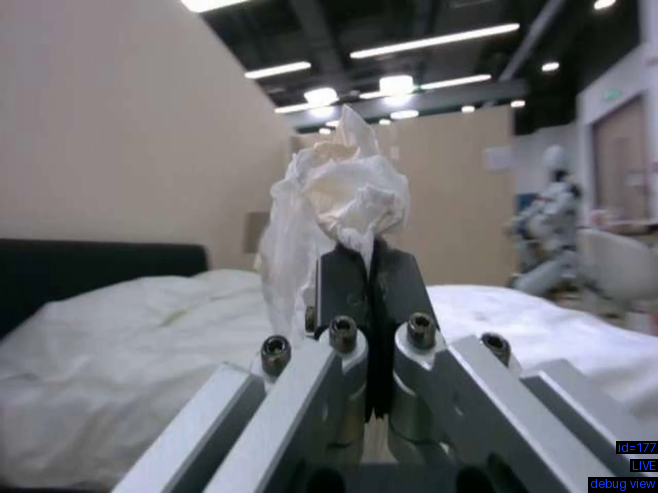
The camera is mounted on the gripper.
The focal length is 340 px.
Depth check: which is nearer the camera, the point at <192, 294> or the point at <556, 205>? The point at <192, 294>
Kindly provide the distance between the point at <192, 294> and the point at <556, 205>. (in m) Around 2.40 m
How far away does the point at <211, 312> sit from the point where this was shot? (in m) Around 1.27 m
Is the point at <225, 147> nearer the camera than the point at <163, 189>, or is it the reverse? The point at <163, 189>
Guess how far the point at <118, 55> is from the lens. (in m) Around 1.47 m
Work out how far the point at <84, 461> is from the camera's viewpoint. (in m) Around 0.71 m
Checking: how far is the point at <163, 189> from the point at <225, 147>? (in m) Around 0.67 m
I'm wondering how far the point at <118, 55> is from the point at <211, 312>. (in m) Around 0.99 m
